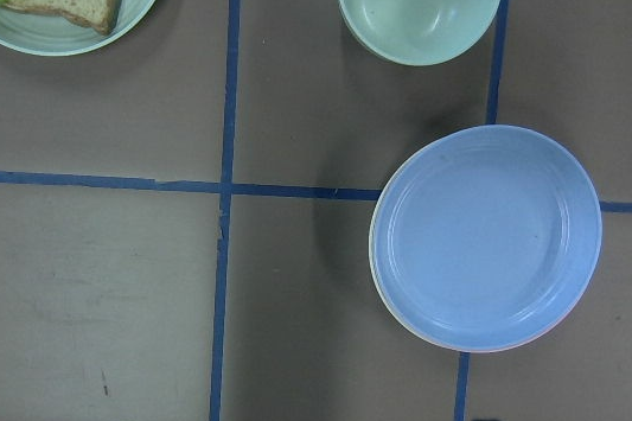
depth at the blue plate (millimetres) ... 517
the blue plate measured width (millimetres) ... 209
